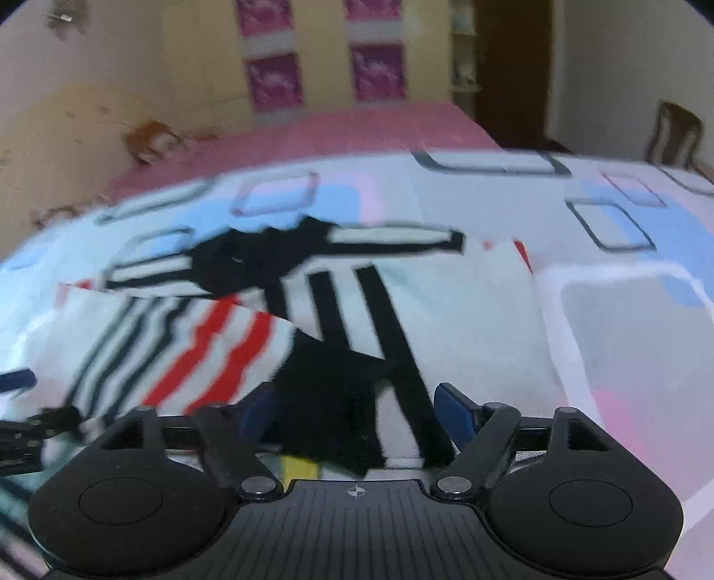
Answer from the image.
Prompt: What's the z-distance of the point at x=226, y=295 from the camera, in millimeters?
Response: 271 millimeters

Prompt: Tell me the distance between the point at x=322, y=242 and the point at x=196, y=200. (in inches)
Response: 10.4 inches

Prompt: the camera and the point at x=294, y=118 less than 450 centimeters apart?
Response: yes

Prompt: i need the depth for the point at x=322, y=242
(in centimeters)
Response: 30.5 centimeters

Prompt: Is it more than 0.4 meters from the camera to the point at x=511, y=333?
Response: no

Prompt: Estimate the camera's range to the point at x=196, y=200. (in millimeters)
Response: 432 millimeters

